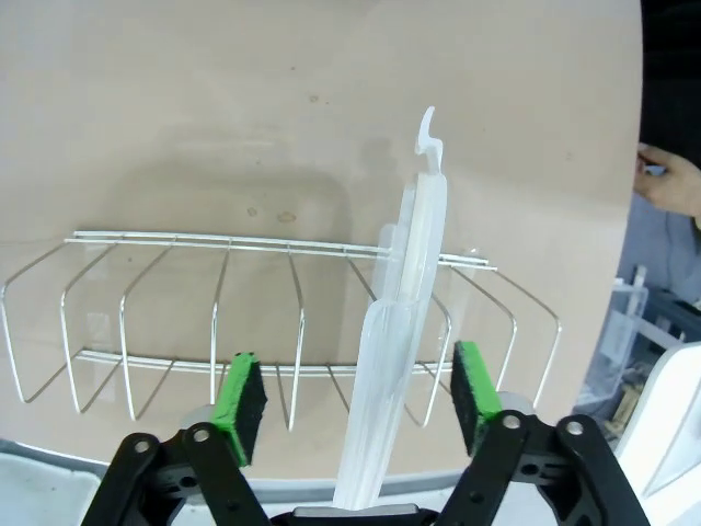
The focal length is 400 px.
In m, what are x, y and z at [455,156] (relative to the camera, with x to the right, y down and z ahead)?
(0.073, -0.081, 0.267)

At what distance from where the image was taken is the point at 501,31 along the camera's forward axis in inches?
9.73

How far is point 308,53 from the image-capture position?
0.228m

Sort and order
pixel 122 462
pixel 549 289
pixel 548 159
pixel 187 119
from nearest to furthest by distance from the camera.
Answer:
pixel 122 462 → pixel 187 119 → pixel 548 159 → pixel 549 289

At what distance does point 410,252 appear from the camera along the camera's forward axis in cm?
11.0

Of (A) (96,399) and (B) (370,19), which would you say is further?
(A) (96,399)

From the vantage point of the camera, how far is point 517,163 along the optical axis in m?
0.279

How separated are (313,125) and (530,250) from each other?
19.5cm

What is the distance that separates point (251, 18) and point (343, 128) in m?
0.097

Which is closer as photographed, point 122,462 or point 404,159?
point 122,462

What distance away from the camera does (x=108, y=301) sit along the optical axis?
9.57 inches

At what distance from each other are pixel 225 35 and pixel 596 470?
27.8 centimetres

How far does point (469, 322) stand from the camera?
30.6 cm

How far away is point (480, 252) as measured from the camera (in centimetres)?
29.2

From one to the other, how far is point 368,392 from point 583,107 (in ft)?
1.008

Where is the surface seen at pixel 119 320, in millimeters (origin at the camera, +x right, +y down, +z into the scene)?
(-148, 31, 224)

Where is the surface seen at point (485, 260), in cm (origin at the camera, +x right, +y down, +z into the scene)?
(10.2, -0.9, 29.3)

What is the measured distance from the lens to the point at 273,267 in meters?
0.262

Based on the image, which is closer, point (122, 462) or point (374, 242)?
point (122, 462)

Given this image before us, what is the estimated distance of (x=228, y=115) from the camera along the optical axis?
0.230 m

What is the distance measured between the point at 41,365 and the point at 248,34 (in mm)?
289

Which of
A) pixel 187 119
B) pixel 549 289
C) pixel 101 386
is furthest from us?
pixel 549 289

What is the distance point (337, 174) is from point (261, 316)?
0.356 feet
